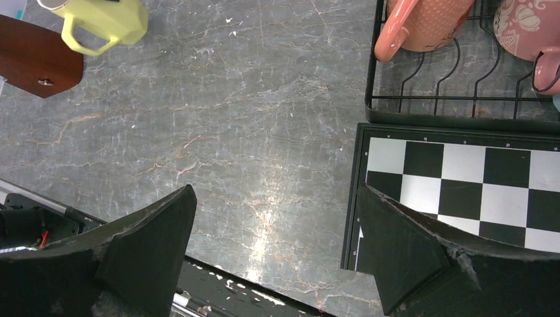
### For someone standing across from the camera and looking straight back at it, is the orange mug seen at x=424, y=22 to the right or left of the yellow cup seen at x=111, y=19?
left

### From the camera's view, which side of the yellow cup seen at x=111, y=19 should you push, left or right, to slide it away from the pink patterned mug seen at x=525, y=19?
right

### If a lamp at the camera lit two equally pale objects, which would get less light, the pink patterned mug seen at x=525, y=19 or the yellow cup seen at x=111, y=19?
the yellow cup

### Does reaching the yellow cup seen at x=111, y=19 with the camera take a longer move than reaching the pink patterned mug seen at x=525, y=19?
yes

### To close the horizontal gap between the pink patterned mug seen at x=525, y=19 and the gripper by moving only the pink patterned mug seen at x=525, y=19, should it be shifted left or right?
left

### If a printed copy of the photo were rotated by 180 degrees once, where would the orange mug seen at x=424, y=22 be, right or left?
left

